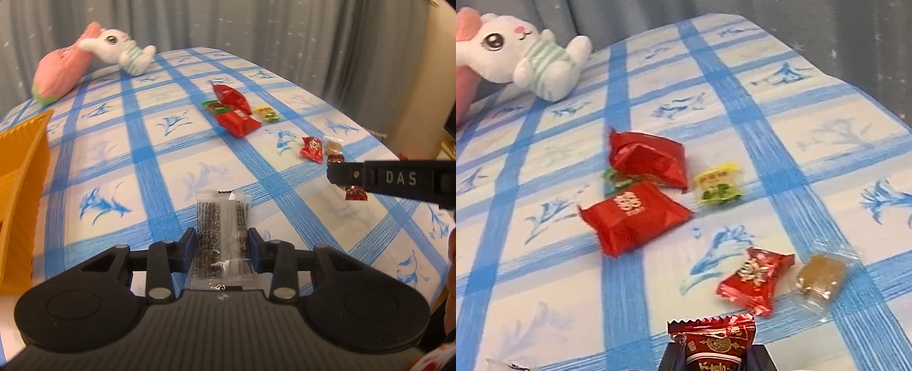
estimated depth of the small red candy at (756, 280)	0.217 metres
nearer to lens (the yellow sweet at (717, 187) / the brown wafer at (822, 280))	the brown wafer
estimated 3D distance, the plush rabbit at (507, 57) to pixel (549, 177)	0.225 metres
pixel (549, 177) camera depth	0.401 metres
